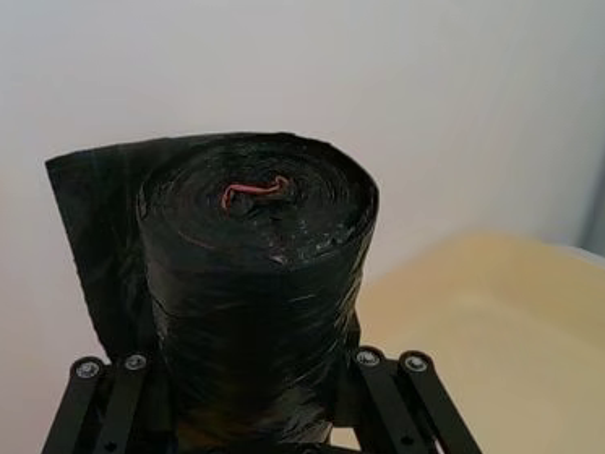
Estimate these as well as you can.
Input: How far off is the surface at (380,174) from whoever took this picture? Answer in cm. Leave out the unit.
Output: 50.9
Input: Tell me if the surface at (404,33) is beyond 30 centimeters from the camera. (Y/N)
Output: Y
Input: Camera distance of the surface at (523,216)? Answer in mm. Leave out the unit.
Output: 741
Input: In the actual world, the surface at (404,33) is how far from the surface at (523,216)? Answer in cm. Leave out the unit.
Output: 34.7
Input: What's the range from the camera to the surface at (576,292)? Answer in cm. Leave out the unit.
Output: 61.5
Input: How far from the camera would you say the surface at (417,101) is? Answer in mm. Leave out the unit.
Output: 510
